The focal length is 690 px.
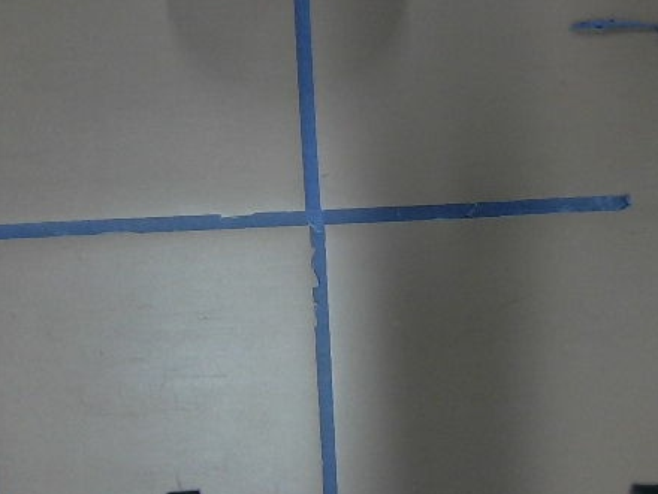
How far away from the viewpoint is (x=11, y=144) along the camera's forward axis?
46.5 cm

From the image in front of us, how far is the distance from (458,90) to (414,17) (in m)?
0.05

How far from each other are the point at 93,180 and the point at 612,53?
0.35 meters

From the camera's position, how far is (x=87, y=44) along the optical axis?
455 millimetres

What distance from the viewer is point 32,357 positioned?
1.575 feet

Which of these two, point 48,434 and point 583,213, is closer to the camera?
point 583,213

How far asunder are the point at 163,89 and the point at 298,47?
0.300 feet

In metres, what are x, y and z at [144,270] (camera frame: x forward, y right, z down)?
(0.469, -0.123, 0.016)

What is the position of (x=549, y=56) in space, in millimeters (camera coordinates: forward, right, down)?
(439, 141, -122)

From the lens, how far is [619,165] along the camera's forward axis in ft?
1.45

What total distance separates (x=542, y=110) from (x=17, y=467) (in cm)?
43.1

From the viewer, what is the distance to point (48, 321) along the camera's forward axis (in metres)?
0.48

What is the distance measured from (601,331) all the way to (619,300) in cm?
2.4

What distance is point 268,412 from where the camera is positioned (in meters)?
0.47

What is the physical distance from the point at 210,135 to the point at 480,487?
30.0cm

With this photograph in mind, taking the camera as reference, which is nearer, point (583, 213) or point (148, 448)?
point (583, 213)

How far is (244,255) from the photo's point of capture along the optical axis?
1.523 ft

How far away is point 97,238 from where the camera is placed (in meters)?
0.47

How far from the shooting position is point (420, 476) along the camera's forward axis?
474mm

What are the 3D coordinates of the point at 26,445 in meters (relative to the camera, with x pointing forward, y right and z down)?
(0.487, -0.209, 0.137)

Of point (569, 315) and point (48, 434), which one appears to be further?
point (48, 434)
